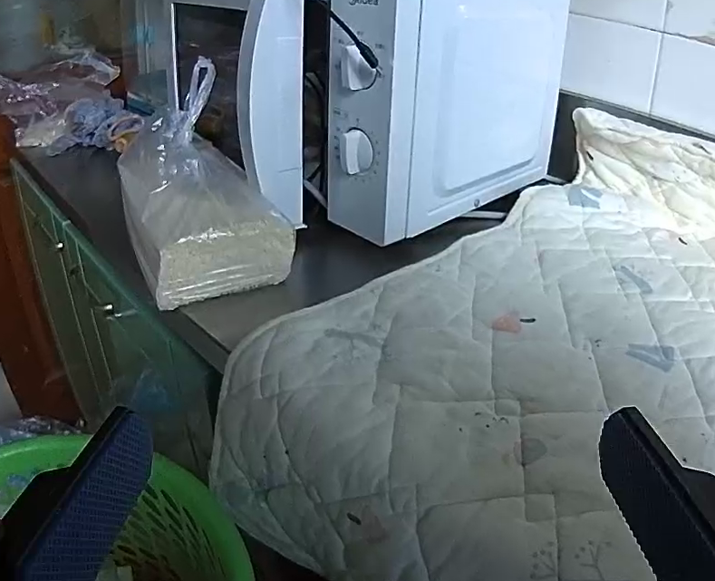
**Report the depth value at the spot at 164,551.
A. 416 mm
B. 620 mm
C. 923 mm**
A. 416 mm

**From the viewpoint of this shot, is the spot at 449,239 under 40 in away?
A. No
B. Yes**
B. Yes

